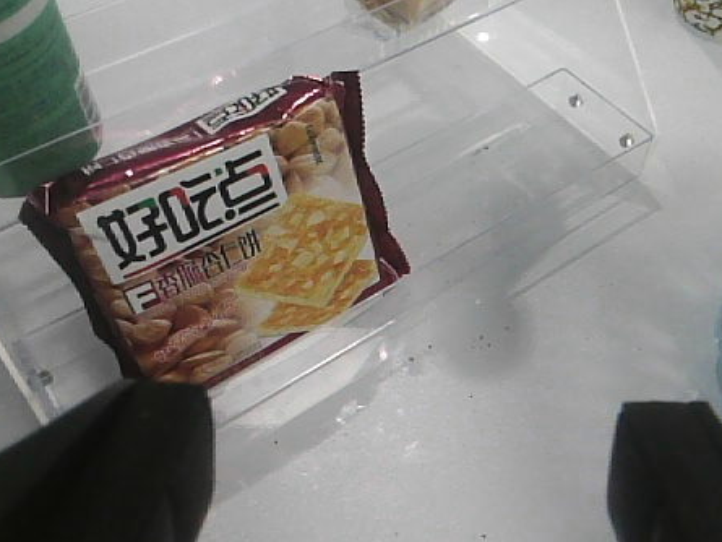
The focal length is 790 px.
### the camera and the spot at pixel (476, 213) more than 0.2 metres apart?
Yes.

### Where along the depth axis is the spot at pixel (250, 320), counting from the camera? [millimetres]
Approximately 372 millimetres.

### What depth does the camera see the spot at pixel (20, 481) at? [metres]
Approximately 0.085 metres.

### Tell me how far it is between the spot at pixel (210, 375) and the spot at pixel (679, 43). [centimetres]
Approximately 40.1 centimetres.

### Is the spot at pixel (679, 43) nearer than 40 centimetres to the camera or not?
No.

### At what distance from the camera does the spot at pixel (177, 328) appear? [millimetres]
Approximately 353 millimetres.

